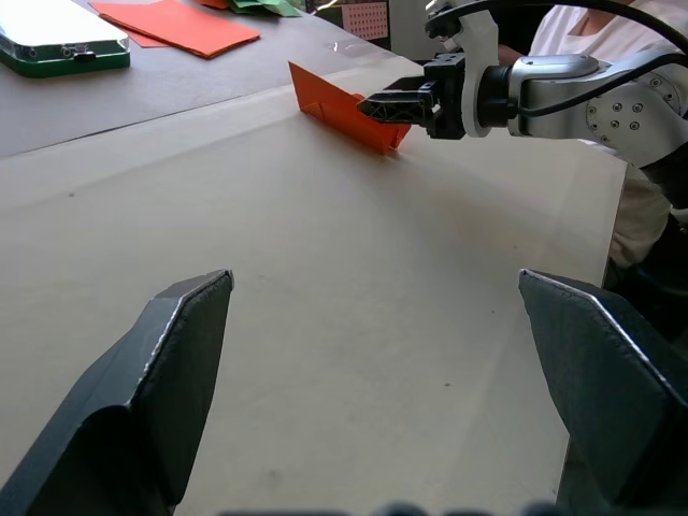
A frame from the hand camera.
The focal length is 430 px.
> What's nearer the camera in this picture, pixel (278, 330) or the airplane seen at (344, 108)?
pixel (278, 330)
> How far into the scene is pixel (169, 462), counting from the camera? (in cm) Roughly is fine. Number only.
7
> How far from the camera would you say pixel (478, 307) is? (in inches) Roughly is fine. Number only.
11
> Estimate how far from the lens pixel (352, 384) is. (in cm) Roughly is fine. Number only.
23
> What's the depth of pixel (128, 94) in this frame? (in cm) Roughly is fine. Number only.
39
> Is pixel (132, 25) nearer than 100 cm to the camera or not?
Yes
